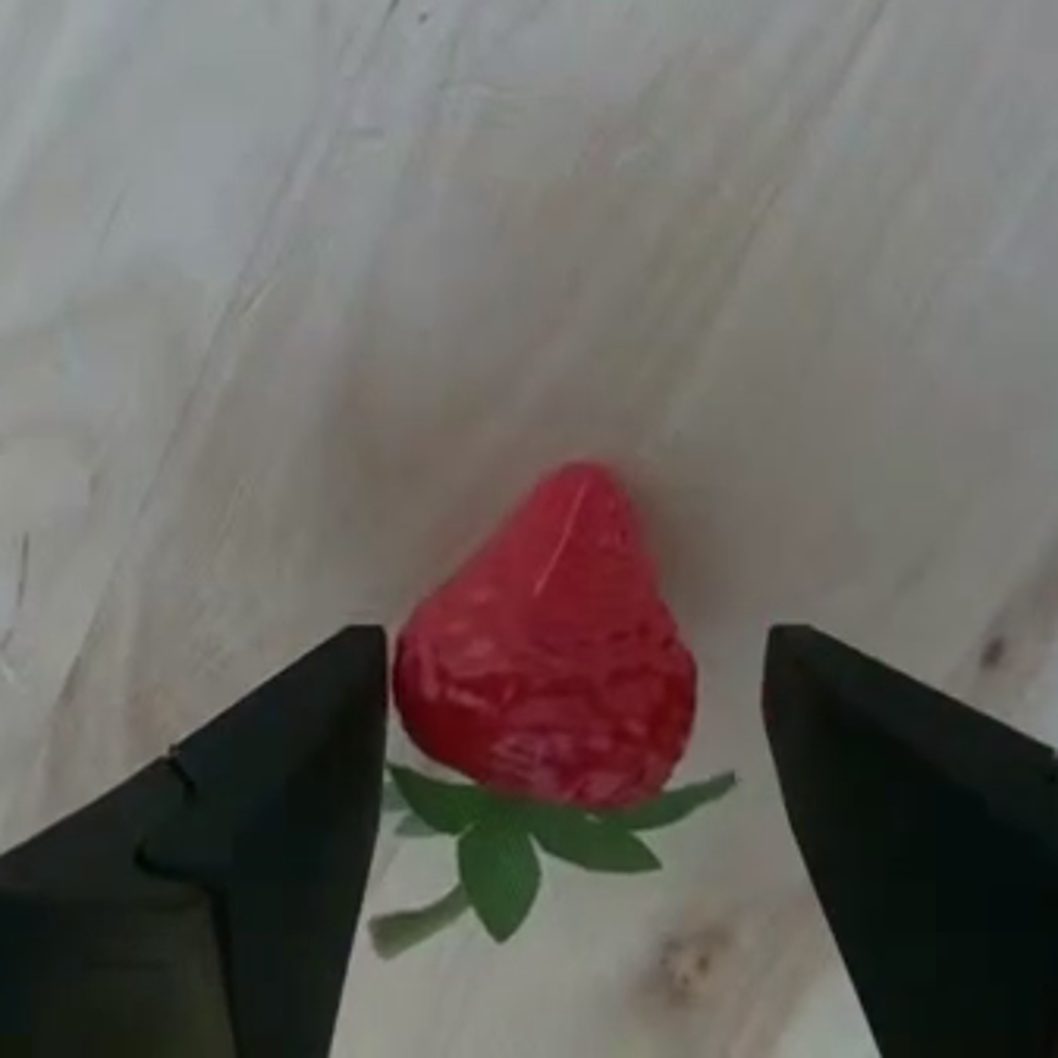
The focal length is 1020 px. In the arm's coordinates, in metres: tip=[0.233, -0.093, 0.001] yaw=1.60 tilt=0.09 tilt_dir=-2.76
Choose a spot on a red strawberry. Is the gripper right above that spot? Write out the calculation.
Red strawberry: at (544, 657)
Going straight down, the gripper lands at: (585, 679)
Gap right in the image ≈ -0.005 m
Gap up in the image ≈ 0.007 m
Image right, in the arm's axes = (cos(yaw), sin(yaw)) = (cos(1.60), sin(1.60)) = (-0.029, 1.000)
Image up, in the arm's axes = (-sin(yaw), cos(yaw)) = (-1.000, -0.029)
Move = gap right × image right + gap up × image up = -0.005 × (-0.029, 1.000) + 0.007 × (-1.000, -0.029) = (-0.007, -0.005) m
Target = tip + move = (0.233, -0.093) + (-0.007, -0.005) = (0.226, -0.098) m
Length of the move = √((-0.007)² + (-0.005)²) = 0.009 m
Lined up (within 0.02 m)? 0.009 < 0.02, so yes
